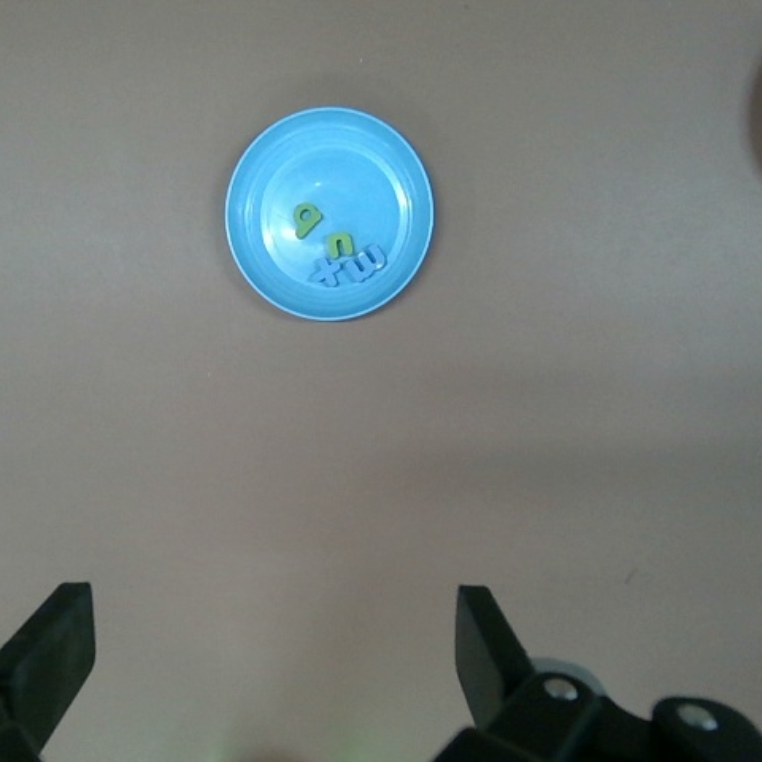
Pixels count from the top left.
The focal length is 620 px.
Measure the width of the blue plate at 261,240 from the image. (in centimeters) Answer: 20.0 centimeters
